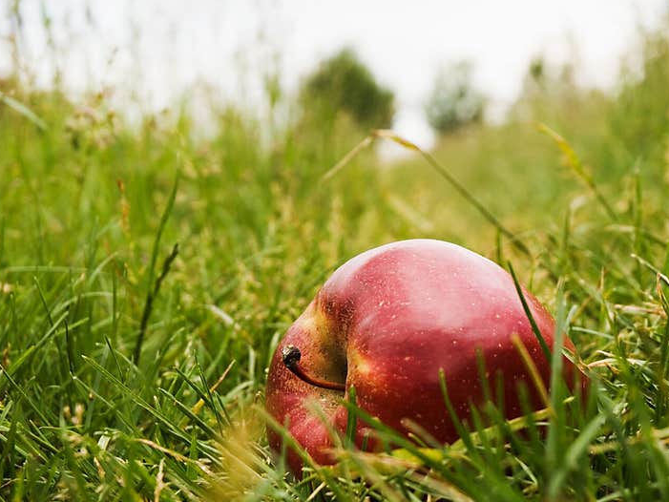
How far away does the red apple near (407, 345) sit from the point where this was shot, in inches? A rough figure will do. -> Somewhere near 10 in.
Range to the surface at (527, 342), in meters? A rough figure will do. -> It's 0.26 m away.
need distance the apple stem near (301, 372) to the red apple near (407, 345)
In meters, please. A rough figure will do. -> Roughly 0.04 m.
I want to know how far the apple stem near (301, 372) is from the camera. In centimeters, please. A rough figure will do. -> Maybe 27 cm.
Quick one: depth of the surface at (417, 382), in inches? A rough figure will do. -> Close to 10 in.
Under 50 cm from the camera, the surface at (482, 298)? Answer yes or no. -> Yes.
